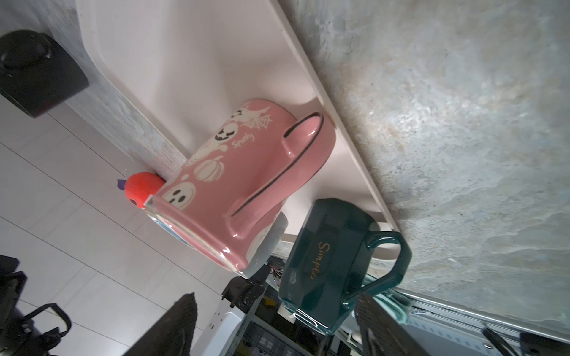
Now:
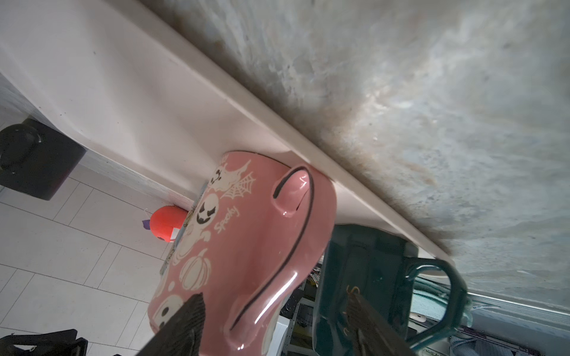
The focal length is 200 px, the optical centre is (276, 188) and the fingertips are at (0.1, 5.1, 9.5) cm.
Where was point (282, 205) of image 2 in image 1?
[289, 145]
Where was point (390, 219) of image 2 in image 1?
[370, 184]
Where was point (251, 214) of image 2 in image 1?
[263, 144]
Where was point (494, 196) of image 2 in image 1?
[440, 166]
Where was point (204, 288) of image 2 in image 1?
[215, 183]
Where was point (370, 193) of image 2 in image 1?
[358, 155]
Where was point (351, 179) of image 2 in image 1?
[348, 136]
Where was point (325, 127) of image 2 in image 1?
[339, 83]
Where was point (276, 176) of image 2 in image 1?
[287, 124]
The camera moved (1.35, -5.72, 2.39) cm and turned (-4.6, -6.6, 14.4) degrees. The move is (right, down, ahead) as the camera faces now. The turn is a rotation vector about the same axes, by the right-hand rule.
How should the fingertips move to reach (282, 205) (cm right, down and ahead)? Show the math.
Same point in image 1: (289, 145)
Lens distortion: small
Corrected for the turn = (289, 145) rotated by (4.6, 6.6, -14.4) degrees = (299, 123)
Shift in y = 123 - 205 = -82 px
Pixels from centre = 123 - 188 = -65 px
Depth = (focal length × move down - pixels from centre × move ahead) / shift = (200 × (-5.72) - (-65) × 2.39) / (-82) = (-1144 - (-155.35)) / (-82) = -988.65 / (-82) = 12.1 cm
Right of the camera = (x - centre x) × depth / focal length = (282 - 276) × 12.1 / 200 = 0.4 cm
Down from the camera = (y - centre y) × depth / focal length = (205 - 188) × 12.1 / 200 = 1.0 cm
From the fingertips = (right, down, depth) - fingertips = (0.4, 1.0, 12.1) - (0.1, 5.1, 9.5) = (0.3, -4.1, 2.6) cm
Is that point where the fingertips would close? no
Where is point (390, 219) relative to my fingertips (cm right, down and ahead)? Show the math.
Same point in image 1: (370, 184)
Lens distortion: small
Corrected for the turn = (370, 184) rotated by (4.6, 6.6, -14.4) degrees = (394, 139)
Shift in y = 139 - 219 = -80 px
Pixels from centre = 139 - 188 = -49 px
Depth = (focal length × move down - pixels from centre × move ahead) / shift = (200 × (-5.72) - (-49) × 2.39) / (-80) = (-1144 - (-117.11)) / (-80) = -1026.89 / (-80) = 12.8 cm
Right of the camera ≈ 7.4 cm
Down from the camera ≈ 1.8 cm
From the fingertips = (right, down, depth) - fingertips = (7.4, 1.8, 12.8) - (0.1, 5.1, 9.5) = (7.3, -3.3, 3.3) cm
Is that point where the fingertips would close? no
